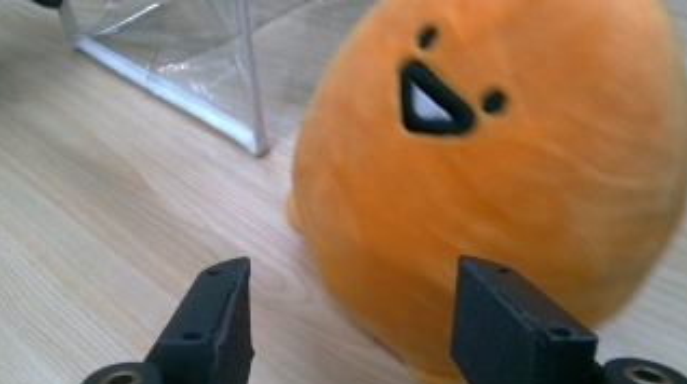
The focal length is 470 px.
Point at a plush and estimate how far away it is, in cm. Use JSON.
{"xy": [493, 147], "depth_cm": 11.8}
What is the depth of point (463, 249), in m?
0.13
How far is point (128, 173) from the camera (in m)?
0.27
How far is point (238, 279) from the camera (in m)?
0.10
